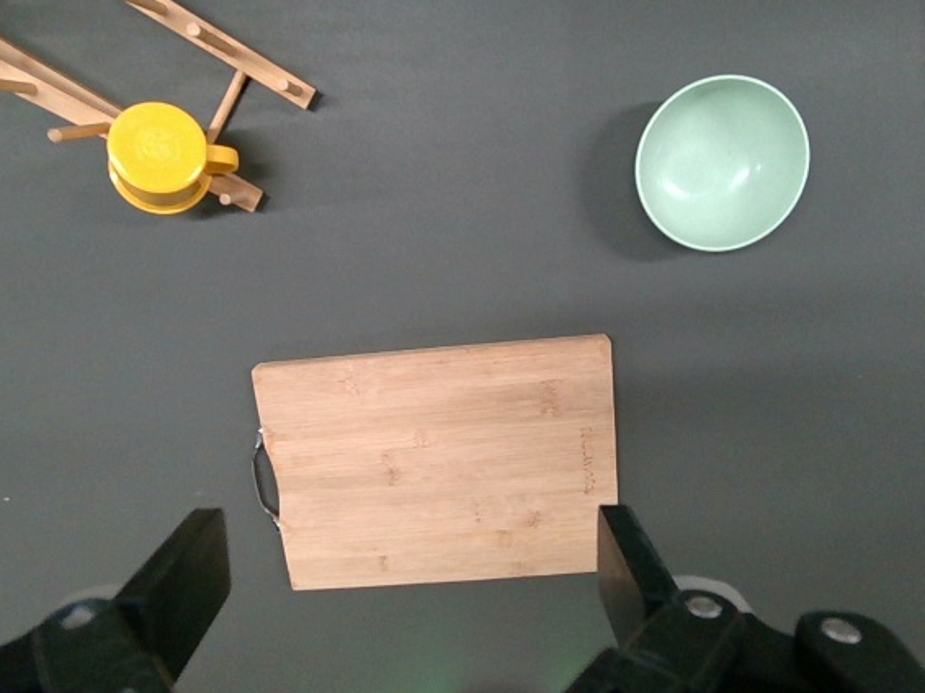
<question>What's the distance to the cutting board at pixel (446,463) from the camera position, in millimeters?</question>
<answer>Approximately 599 millimetres.</answer>
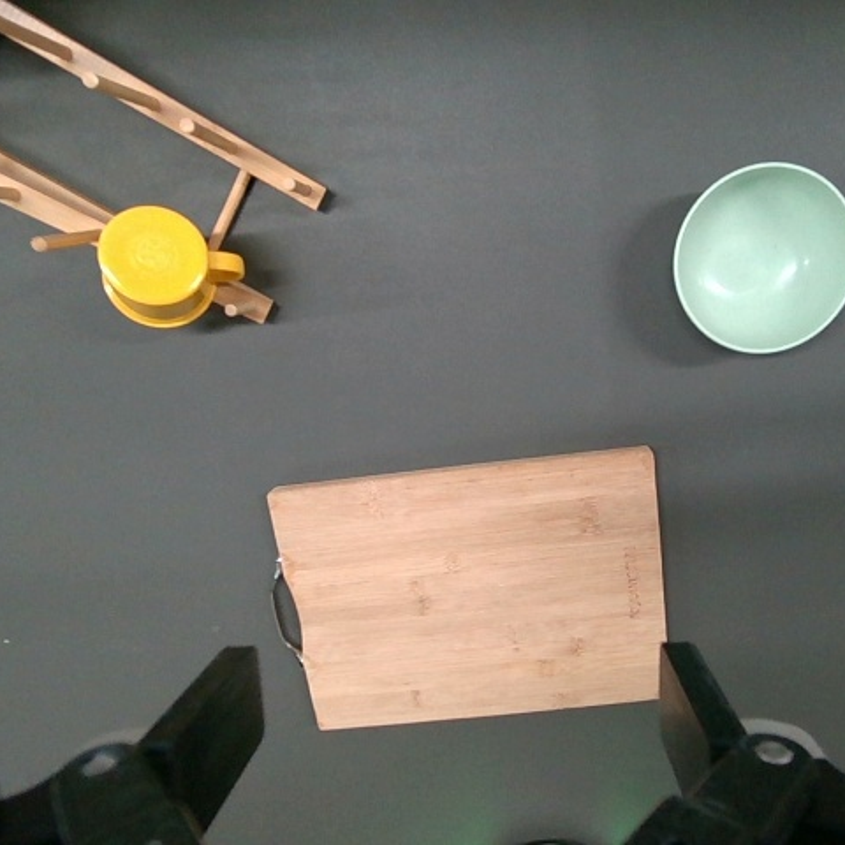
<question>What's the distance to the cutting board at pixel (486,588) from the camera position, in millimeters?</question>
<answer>Approximately 599 millimetres.</answer>
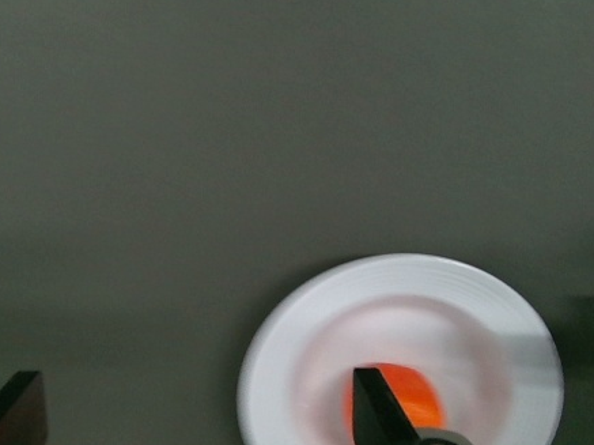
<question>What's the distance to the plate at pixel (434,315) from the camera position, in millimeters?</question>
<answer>Approximately 379 millimetres.</answer>
